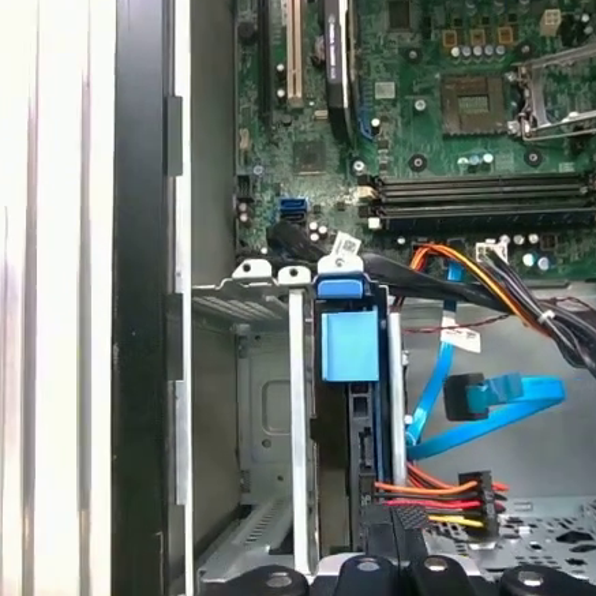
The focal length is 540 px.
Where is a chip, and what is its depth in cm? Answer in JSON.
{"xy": [473, 97], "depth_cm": 35.6}
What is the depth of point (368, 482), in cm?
20.6
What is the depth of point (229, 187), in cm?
34.1
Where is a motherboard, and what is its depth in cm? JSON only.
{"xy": [389, 120], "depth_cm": 35.8}
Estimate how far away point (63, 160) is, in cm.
38.6
